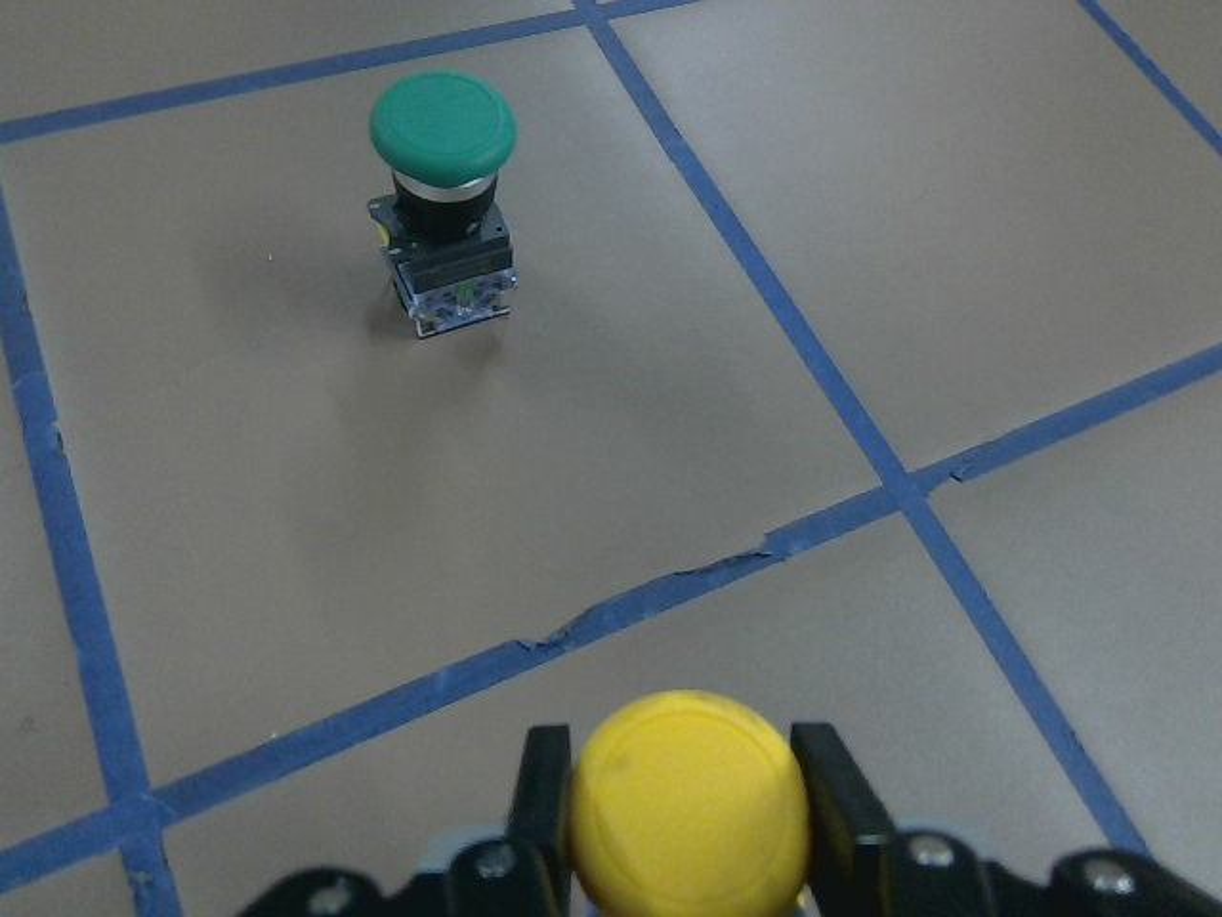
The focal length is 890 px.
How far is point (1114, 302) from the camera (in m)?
0.34
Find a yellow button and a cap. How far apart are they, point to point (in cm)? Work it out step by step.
Yellow button: at (690, 826), depth ≈ 13.2 cm
Cap: at (443, 128), depth ≈ 23.3 cm
Difference across the image ≈ 15.2 cm
Depth difference = 23.3 - 13.2 = 10.1 cm
Distance = √(difference across the image² + depth difference²) = √(15.2² + 10.1²) = 18.2 cm
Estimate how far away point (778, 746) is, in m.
0.14
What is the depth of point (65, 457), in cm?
25.9
